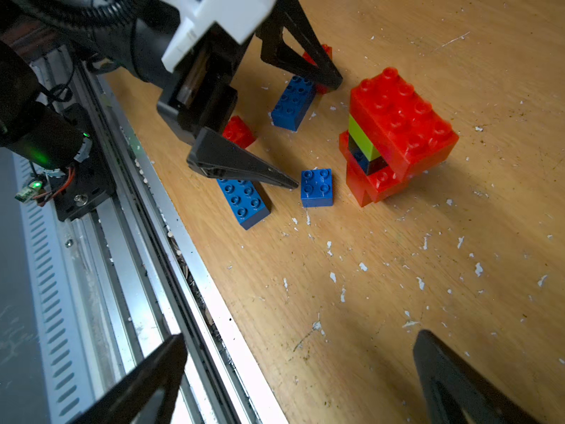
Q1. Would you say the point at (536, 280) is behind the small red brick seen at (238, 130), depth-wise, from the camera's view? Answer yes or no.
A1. No.

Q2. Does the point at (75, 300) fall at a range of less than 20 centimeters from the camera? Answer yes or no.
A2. No.

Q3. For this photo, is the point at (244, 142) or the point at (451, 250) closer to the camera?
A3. Going with the point at (451, 250).

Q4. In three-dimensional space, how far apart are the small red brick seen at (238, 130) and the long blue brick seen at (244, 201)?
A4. Straight line: 8.9 centimeters.

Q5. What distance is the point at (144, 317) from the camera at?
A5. It's roughly 24.5 centimeters from the lens.

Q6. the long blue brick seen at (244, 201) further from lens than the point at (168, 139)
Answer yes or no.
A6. No.

